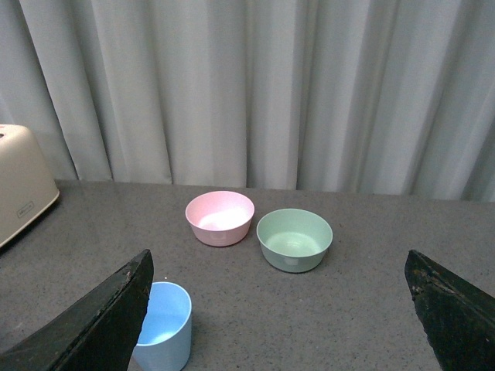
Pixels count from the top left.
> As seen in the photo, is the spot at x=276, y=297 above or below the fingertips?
In the photo, the spot at x=276, y=297 is below the fingertips.
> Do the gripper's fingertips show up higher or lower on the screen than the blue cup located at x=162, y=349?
In the image, the gripper's fingertips appear higher than the blue cup located at x=162, y=349.
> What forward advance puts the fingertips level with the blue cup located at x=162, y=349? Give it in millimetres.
Depth-wise, along the approach, the blue cup located at x=162, y=349 lies in front of the fingers by 103 millimetres.
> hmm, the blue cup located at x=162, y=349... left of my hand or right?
Aligning the TCP with the blue cup located at x=162, y=349 requires a shift to the left.
